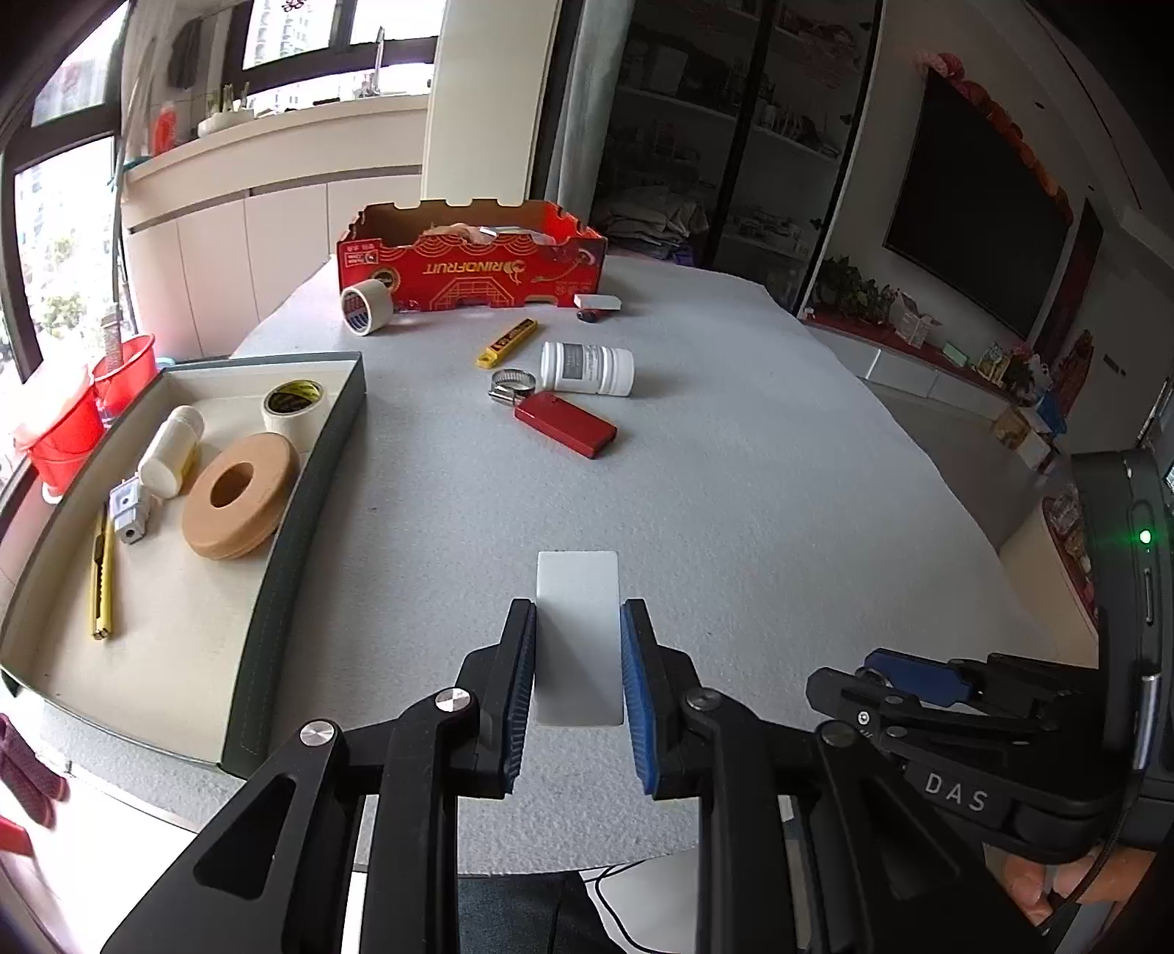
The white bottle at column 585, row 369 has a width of 3.8 cm.
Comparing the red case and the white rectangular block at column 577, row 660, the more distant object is the red case.
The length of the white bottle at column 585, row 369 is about 7.2 cm.
